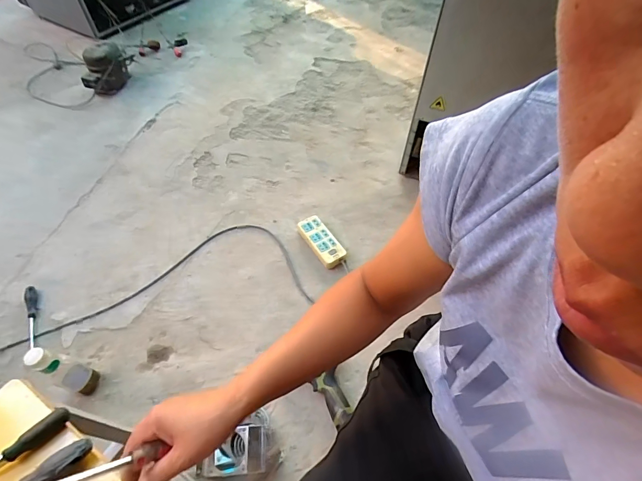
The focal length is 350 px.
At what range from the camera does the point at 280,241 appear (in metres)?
1.147

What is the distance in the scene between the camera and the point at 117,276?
3.470ft

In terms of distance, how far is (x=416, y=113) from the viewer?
107.5 centimetres

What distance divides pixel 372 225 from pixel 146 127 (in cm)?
104.5

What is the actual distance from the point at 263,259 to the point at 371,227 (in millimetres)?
376

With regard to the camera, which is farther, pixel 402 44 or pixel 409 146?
pixel 402 44

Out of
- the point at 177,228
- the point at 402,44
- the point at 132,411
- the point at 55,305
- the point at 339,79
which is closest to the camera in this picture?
the point at 132,411

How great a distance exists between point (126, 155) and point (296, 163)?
65.6 cm

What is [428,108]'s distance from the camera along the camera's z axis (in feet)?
3.455

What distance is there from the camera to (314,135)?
1470 millimetres

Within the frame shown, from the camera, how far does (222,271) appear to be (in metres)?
1.084

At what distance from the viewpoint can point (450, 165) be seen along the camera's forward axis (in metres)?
0.257

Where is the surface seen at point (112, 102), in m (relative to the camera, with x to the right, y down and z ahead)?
(-0.908, -0.599, 1.521)

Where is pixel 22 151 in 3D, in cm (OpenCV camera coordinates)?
(-119.3, -35.7, 139.9)

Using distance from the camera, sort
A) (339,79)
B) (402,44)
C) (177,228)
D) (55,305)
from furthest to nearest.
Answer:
(402,44) > (339,79) > (177,228) > (55,305)

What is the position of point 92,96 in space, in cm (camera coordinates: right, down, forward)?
(-104.7, -65.8, 160.2)

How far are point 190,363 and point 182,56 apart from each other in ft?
5.246

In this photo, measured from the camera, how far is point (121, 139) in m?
1.447

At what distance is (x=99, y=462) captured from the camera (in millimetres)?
419

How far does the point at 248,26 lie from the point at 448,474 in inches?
86.00

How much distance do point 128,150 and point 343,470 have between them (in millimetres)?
1371

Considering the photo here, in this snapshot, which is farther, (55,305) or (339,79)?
(339,79)
